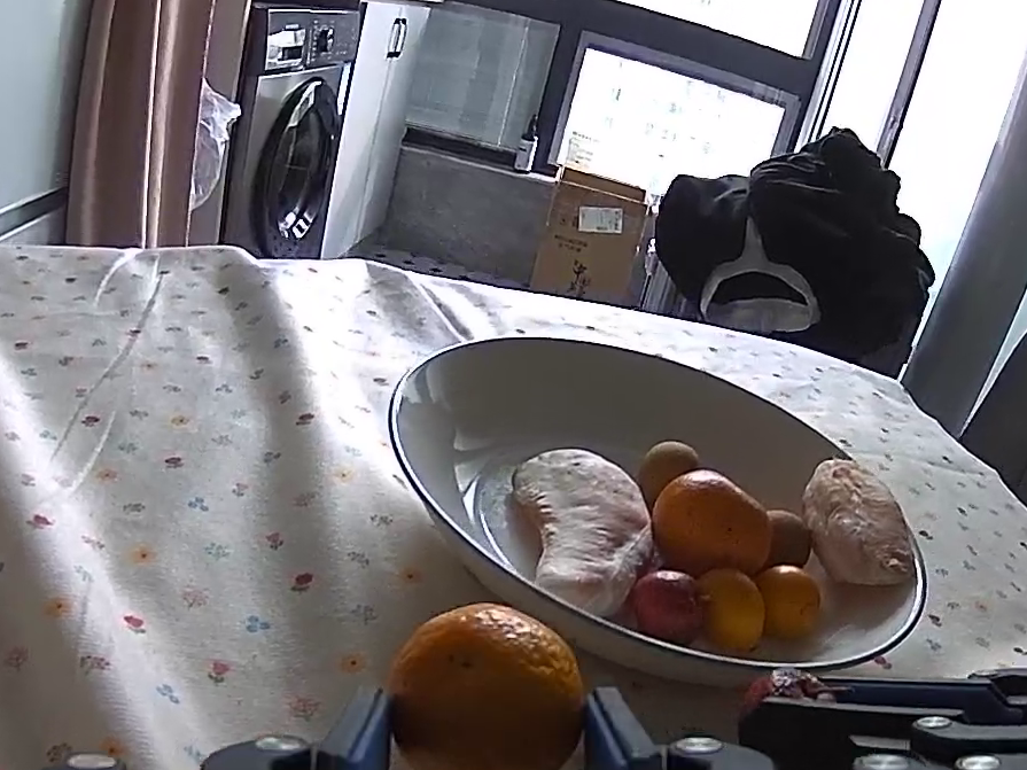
I'm curious how wide the large orange at (703, 518) is. Roughly is fine.
42 millimeters.
Which of the white bowl at (492, 404) and the red fruit at (664, 600) is at the front, depth-wise?
The red fruit.
